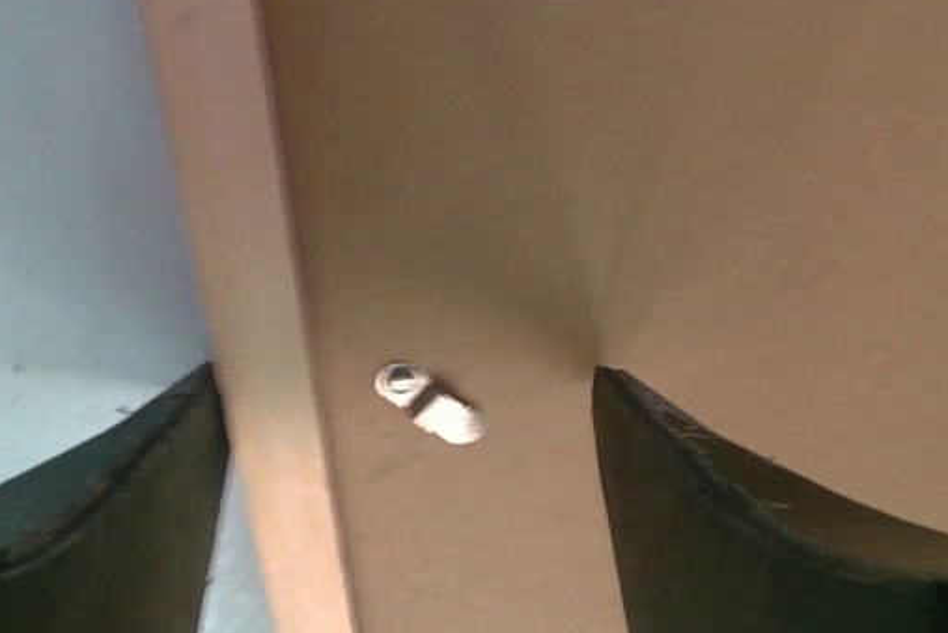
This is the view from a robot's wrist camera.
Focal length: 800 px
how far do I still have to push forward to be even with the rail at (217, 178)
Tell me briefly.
0.7 inches in the pointing direction.
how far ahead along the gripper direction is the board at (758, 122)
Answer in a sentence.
It's 1.2 inches.
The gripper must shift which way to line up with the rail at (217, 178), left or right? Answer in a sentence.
Pretty sure it's left.
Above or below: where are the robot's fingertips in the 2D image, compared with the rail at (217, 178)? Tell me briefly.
In the 2D image, the robot's fingertips are below the rail at (217, 178).
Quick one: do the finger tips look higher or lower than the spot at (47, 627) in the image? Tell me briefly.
The finger tips are higher in the image.
